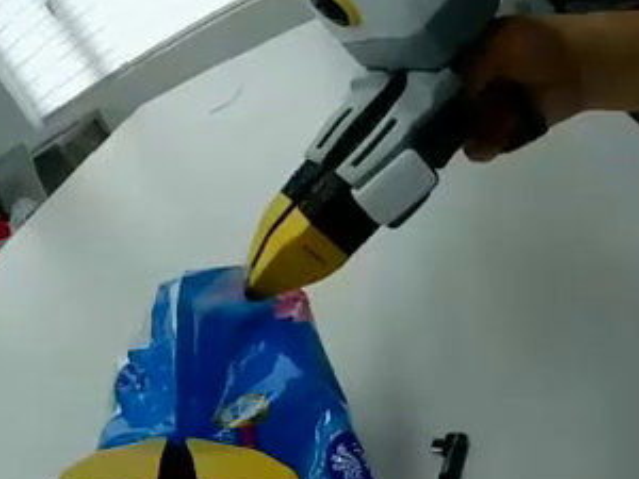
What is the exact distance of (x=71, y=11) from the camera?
72.01 inches

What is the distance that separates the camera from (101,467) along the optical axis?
8.4 centimetres

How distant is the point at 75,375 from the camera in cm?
36.9

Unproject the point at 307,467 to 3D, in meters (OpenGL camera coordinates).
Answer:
(0.000, -0.065, -0.120)

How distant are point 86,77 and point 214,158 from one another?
1866mm

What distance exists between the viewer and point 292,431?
0.425 feet

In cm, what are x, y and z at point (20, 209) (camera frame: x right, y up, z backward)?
(-140.1, 14.3, -179.6)

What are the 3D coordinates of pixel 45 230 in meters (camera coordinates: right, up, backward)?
(-0.570, 0.017, -0.824)

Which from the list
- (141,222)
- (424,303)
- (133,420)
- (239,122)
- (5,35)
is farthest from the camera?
(5,35)

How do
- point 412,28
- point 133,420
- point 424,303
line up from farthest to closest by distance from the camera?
point 424,303, point 412,28, point 133,420

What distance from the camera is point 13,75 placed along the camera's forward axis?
204.2cm

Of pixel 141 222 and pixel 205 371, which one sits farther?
pixel 141 222

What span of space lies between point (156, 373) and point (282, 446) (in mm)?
50

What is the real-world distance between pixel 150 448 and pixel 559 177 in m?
0.339

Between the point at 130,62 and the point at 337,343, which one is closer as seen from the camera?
the point at 337,343

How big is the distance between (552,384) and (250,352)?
161 mm

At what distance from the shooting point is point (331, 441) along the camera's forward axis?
0.411ft

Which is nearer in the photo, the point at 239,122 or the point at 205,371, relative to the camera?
the point at 205,371

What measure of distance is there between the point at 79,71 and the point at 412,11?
2415 mm

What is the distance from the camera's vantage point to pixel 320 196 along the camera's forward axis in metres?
0.185

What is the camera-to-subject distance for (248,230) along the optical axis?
461 mm

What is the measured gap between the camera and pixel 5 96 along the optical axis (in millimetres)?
2109

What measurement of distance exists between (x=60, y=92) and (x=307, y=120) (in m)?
2.113
